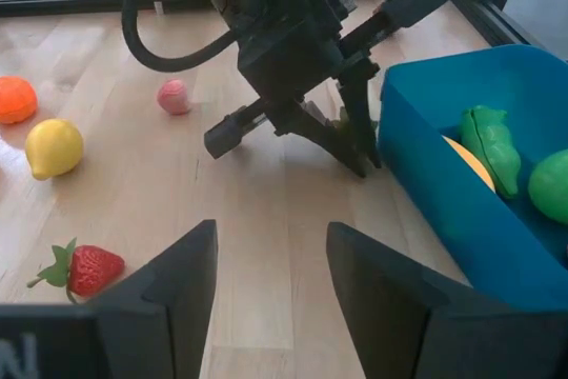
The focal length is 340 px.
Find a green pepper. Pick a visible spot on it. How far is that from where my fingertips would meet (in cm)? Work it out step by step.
Where the fingertips would meet: pixel (270, 245), depth ≈ 10.9 cm
Green pepper: pixel (484, 131), depth ≈ 25.3 cm
Forward = object depth - fingertip depth = 25.3 - 10.9 = 14.4 cm
Right of the fingertips ≈ 17.4 cm
Down from the fingertips ≈ -6.1 cm
Total distance = √(forward² + right² + down²) = √(14.4² + 17.4² + (-6.1)²) = 23.4 cm
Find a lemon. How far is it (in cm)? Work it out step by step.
Location: (54, 142)
Opposite edges: (45, 120), (63, 173)
Apparent size = √((63 - 45)² + (173 - 120)²) = 56 px
True size ≈ 4.6 cm
Distance = focal length · true size / apparent size = 340 · 4.6 / 56 = 27.9 cm
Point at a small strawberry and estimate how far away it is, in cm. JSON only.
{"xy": [86, 267], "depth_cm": 21.1}
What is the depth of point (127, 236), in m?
0.253
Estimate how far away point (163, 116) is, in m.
0.347
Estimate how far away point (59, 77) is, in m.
0.413
